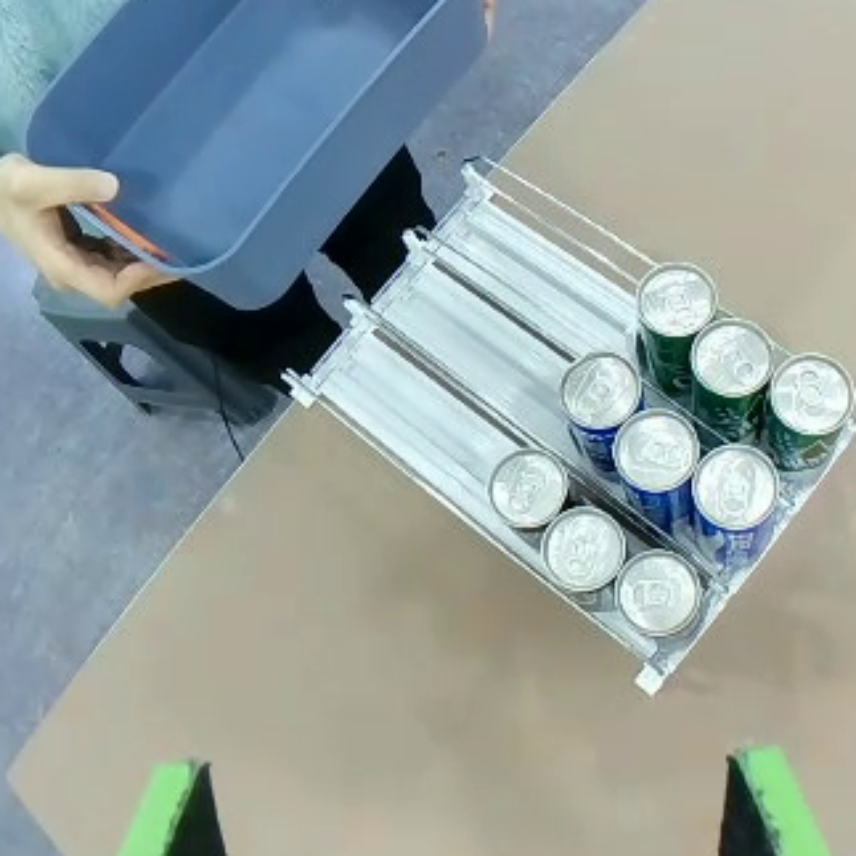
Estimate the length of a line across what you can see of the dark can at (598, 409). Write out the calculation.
Real size ≈ 4.5 cm
Edge pixels: (559, 393), (626, 420)
Apparent size = √((626 - 559)² + (420 - 393)²) = 72 px
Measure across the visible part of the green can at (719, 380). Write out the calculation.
Real size ≈ 4.6 cm
Edge pixels: (693, 380), (767, 380)
Apparent size = 767 - 693 = 74 px
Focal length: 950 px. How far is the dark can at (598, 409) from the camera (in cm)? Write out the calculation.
Depth = focal length · real size / apparent size = 950 · 4.5 / 72 = 59.4 cm
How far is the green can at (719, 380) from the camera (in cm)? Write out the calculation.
Depth = focal length · real size / apparent size = 950 · 4.6 / 74 = 59.1 cm
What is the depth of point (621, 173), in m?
0.772
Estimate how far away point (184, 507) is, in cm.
178.8
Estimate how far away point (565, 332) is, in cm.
74.1
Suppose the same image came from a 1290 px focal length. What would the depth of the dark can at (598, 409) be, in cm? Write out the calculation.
Depth = focal length · real size / apparent size = 1290 · 4.5 / 72 = 80.6 cm
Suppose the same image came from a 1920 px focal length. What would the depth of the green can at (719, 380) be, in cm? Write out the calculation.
Depth = focal length · real size / apparent size = 1920 · 4.6 / 74 = 119.4 cm
